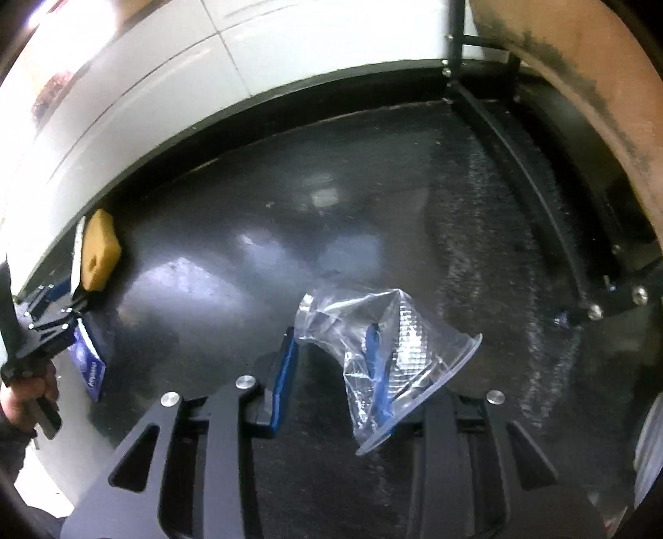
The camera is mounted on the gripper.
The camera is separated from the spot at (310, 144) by 7.7in.
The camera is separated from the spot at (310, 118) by 7.8in.
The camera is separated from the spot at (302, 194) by 7.0in.
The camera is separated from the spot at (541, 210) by 4.7in.
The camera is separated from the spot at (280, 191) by 7.2in.
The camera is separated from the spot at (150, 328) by 6.6in.
